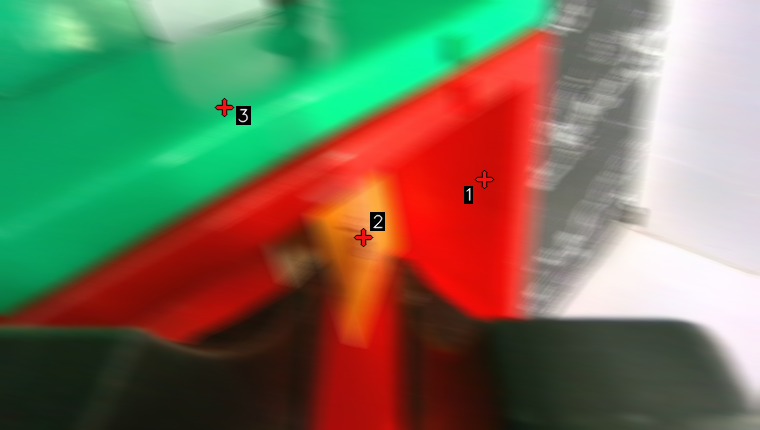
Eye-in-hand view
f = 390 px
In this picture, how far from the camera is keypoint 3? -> 0.059 m
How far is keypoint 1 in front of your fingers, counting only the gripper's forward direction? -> 0.010 m
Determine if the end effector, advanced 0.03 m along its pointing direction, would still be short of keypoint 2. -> no
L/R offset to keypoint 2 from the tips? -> 0.001 m right
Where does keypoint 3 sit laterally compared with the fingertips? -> 0.016 m left
